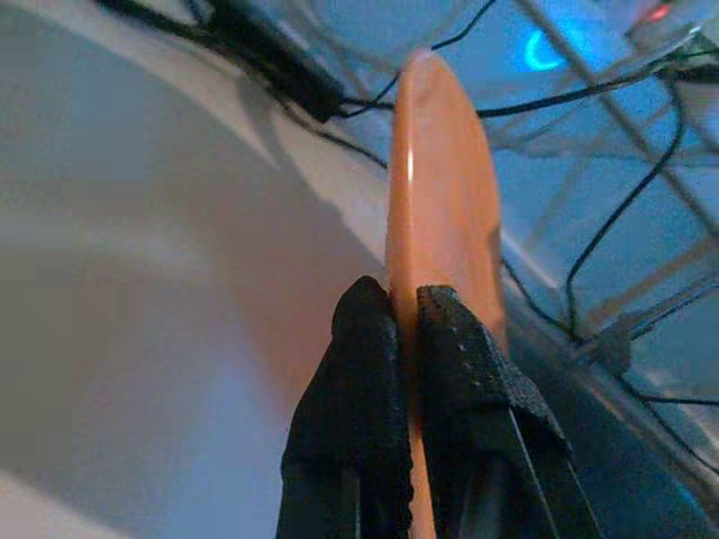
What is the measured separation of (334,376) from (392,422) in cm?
1.2

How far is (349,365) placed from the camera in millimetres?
68

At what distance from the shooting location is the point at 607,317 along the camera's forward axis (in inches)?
21.95

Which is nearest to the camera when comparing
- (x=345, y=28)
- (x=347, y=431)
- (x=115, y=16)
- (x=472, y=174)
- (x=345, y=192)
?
(x=347, y=431)

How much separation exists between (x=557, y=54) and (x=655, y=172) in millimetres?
156

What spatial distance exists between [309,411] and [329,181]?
0.308 metres

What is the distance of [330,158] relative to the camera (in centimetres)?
38.9

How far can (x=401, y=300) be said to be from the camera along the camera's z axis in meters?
0.087

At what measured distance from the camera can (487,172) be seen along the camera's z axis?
221 mm

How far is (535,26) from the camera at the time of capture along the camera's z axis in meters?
0.402

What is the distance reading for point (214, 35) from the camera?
1.237 feet

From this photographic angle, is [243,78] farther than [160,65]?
Yes

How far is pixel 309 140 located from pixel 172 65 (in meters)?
0.119

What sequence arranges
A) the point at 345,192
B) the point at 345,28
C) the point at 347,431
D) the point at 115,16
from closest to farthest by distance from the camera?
the point at 347,431 < the point at 115,16 < the point at 345,192 < the point at 345,28

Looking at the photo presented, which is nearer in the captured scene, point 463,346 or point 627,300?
point 463,346

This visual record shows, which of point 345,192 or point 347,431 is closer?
point 347,431

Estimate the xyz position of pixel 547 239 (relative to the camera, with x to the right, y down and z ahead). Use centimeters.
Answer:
(21.3, -3.4, 52.2)

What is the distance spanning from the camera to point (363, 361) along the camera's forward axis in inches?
2.69

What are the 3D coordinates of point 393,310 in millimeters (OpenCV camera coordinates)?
(6, 8, 86)

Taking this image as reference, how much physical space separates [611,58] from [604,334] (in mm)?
306

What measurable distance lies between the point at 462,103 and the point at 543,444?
0.159 meters

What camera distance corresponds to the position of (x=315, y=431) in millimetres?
63

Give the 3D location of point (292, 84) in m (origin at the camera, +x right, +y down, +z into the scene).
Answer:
(-0.064, -0.169, 0.415)
